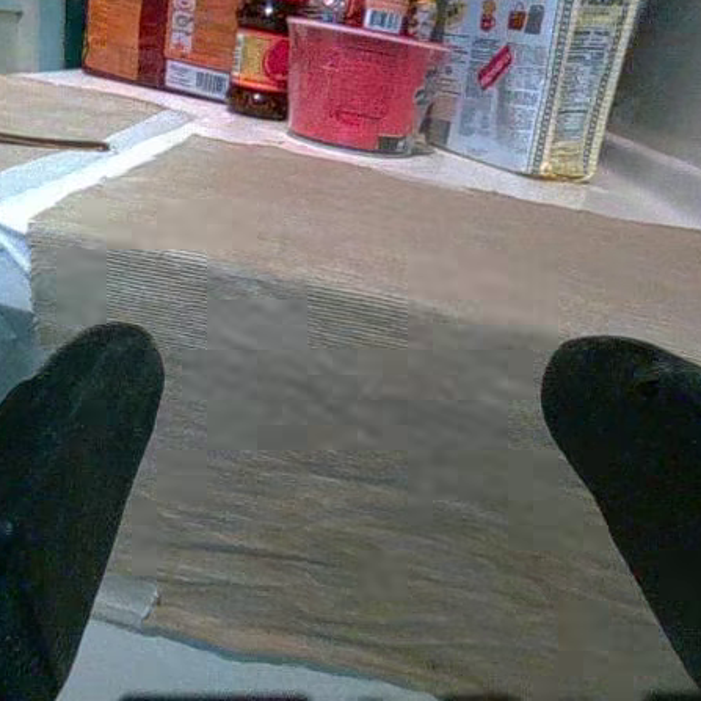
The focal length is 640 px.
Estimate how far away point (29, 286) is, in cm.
22.4
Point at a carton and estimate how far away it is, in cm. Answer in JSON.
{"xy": [538, 25], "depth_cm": 46.2}
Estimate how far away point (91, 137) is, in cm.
35.8
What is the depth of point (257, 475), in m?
0.248
